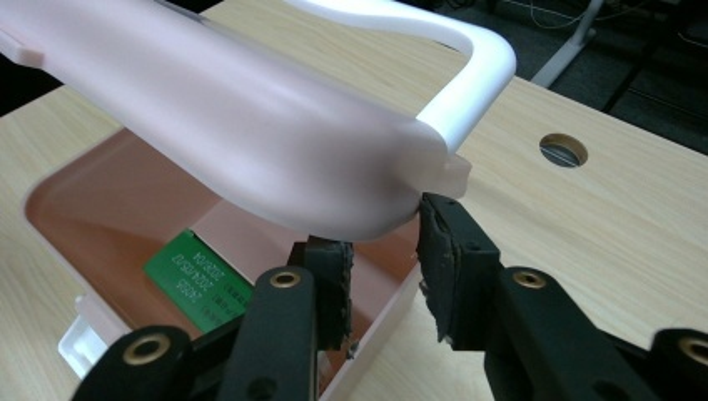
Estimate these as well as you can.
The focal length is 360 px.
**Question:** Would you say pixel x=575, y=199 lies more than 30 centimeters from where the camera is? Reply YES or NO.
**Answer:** YES.

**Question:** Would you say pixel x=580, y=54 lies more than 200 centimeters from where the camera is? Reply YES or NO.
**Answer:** NO.

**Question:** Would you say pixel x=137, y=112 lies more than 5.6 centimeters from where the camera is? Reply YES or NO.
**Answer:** YES.

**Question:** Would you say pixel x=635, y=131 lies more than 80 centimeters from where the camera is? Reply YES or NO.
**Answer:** NO.

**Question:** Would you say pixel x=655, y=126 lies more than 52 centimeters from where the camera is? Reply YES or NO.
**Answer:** YES.

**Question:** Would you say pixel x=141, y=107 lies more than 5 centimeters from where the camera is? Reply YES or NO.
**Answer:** YES.

